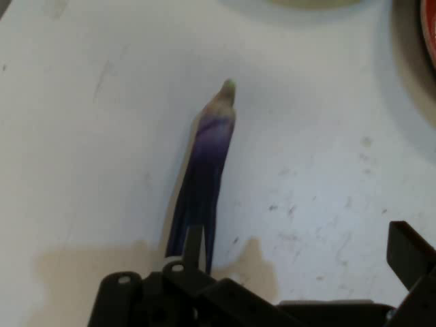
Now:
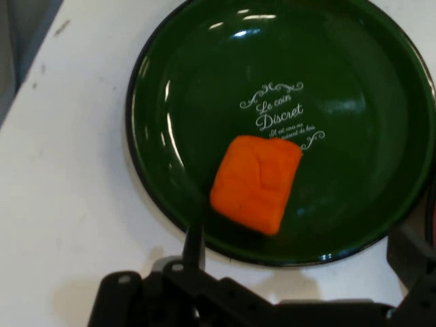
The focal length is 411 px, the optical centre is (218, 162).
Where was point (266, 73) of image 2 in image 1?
out of view
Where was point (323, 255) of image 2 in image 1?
out of view
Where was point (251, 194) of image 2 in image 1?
out of view
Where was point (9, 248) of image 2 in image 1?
out of view
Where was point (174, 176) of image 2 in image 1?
out of view
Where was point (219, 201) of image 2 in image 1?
out of view
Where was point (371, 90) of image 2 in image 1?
out of view
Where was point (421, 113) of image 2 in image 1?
out of view
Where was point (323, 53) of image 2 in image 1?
out of view
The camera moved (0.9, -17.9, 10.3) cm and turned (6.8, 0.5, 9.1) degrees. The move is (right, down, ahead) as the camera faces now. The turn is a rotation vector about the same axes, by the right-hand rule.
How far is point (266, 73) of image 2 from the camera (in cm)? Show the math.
Match in image 1: out of view, so can't triangulate
Estimated depth ≈ 33.3 cm
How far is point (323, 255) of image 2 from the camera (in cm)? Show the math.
Match in image 1: out of view, so can't triangulate
Estimated depth ≈ 27.0 cm
